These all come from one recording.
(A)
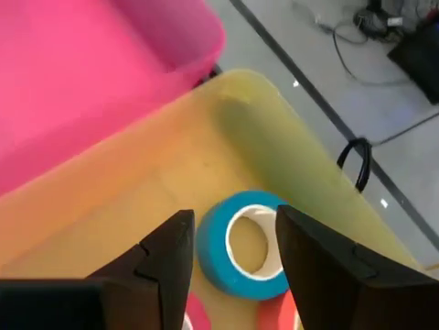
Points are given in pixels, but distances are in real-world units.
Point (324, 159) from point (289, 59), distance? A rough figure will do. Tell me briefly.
distance from point (324, 159) to point (289, 59) is roughly 147 centimeters
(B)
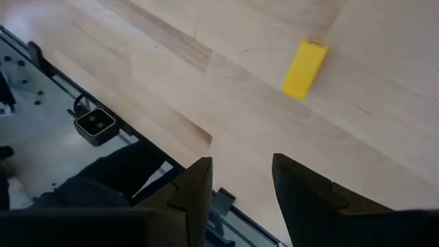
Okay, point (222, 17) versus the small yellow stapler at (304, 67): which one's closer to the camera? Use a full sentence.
From the camera's viewpoint, the closer of point (222, 17) and the small yellow stapler at (304, 67) is the small yellow stapler at (304, 67).
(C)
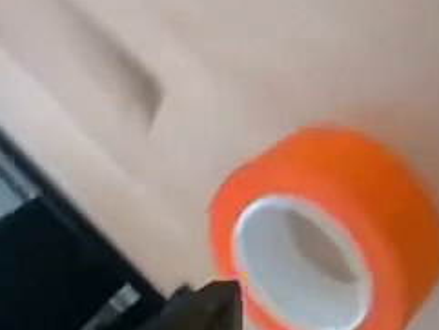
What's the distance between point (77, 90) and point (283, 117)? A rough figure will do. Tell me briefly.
The 3D distance between point (77, 90) and point (283, 117) comes to 10 centimeters.
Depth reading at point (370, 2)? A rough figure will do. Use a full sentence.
From where the picture was taken, point (370, 2) is about 13 centimeters away.
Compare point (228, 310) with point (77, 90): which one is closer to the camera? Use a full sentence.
Of point (77, 90) and point (228, 310), the one nearer the lens is point (228, 310).
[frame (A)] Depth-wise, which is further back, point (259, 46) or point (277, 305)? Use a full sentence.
Between point (259, 46) and point (277, 305), the object deeper in the scene is point (259, 46).
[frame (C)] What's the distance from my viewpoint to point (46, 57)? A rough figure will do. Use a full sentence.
The estimated depth of point (46, 57) from the camera is 24 centimeters.
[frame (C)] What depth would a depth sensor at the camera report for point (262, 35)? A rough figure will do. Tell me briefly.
Along the camera's viewing axis, point (262, 35) is 16 centimeters out.
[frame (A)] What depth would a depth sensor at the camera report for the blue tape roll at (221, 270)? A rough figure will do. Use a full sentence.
The estimated depth of the blue tape roll at (221, 270) from the camera is 16 centimeters.
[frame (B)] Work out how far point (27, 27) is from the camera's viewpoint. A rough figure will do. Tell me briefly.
From the lens, point (27, 27) is about 39 centimeters away.
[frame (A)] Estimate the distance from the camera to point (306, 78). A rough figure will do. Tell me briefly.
Along the camera's viewing axis, point (306, 78) is 150 centimeters out.
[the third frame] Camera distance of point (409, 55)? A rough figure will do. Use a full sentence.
As far as I can tell, point (409, 55) is 13 centimeters from the camera.
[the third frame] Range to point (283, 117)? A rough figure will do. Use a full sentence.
Seen from the camera, point (283, 117) lies at a depth of 17 centimeters.
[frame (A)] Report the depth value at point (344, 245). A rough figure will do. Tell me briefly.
The distance between the lens and point (344, 245) is 7 centimeters.
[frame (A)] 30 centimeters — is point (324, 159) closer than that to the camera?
yes
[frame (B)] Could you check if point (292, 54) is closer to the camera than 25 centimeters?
yes
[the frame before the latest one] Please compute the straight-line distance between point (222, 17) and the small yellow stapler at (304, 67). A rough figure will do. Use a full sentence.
As the crow flies, point (222, 17) to the small yellow stapler at (304, 67) is 8 centimeters.
